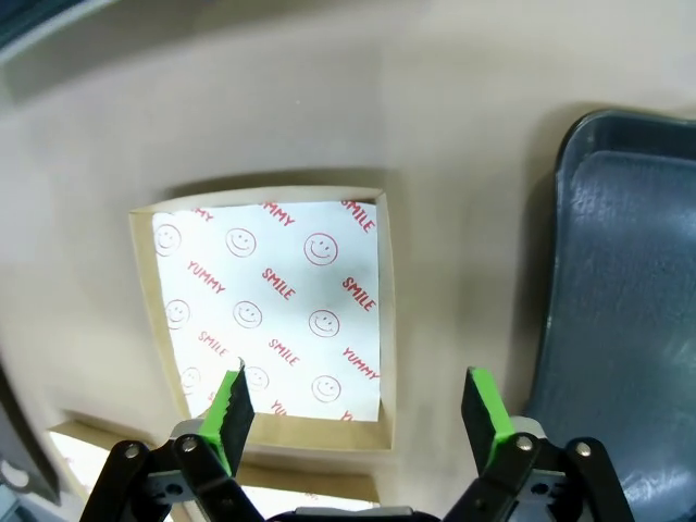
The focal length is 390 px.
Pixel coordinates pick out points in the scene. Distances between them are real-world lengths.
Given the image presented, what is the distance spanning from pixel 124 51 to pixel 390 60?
0.16 meters

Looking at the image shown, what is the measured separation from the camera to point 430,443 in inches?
9.35

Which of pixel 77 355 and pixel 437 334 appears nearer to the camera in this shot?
pixel 437 334

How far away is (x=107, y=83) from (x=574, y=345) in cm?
31.6

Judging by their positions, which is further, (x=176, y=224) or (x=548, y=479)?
(x=176, y=224)

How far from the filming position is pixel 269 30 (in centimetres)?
17.0

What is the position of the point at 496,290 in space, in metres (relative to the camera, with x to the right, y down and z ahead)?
(0.078, 0.010, 0.198)

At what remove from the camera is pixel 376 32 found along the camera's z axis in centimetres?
16.4

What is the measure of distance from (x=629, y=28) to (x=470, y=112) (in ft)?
0.35

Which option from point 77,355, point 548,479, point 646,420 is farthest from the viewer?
point 77,355

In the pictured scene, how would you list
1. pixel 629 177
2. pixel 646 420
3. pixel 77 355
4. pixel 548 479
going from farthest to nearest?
pixel 77 355
pixel 646 420
pixel 629 177
pixel 548 479

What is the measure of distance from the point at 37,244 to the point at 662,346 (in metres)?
0.44

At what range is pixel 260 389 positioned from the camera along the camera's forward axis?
0.790 ft

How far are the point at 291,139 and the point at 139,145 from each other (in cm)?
9.4

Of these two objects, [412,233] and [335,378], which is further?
[335,378]

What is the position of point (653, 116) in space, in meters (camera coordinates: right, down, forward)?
(0.140, -0.071, 0.133)

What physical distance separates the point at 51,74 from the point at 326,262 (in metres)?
0.23

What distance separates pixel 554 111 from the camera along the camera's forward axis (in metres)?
0.16

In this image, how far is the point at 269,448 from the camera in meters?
0.26

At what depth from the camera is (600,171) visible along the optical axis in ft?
0.54

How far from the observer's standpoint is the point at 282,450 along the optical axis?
25.8 cm

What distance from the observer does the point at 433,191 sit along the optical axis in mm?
186

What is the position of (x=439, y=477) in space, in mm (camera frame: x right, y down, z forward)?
(64, 146, 248)
